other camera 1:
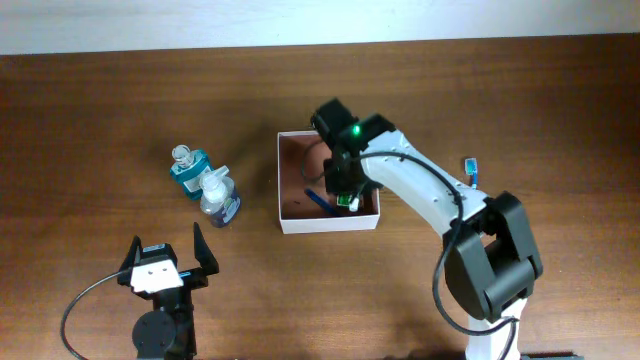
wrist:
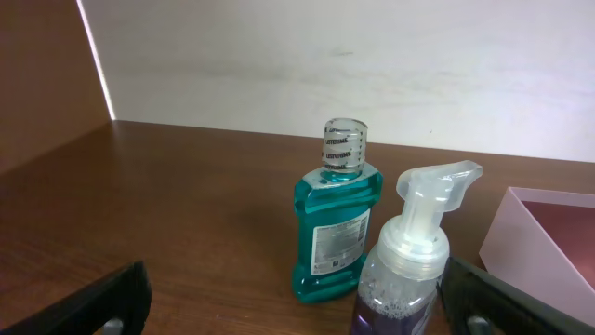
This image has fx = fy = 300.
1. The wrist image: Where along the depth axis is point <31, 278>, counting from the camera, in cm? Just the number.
30.7
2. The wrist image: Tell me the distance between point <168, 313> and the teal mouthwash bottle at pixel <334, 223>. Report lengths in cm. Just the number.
17.6
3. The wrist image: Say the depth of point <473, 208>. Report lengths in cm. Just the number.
43.1
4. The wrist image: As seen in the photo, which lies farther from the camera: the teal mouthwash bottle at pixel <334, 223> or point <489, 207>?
point <489, 207>
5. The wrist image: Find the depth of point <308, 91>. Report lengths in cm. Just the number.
59.8
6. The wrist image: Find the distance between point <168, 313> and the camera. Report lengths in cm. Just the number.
27.5
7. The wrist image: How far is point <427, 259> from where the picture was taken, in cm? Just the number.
17.1
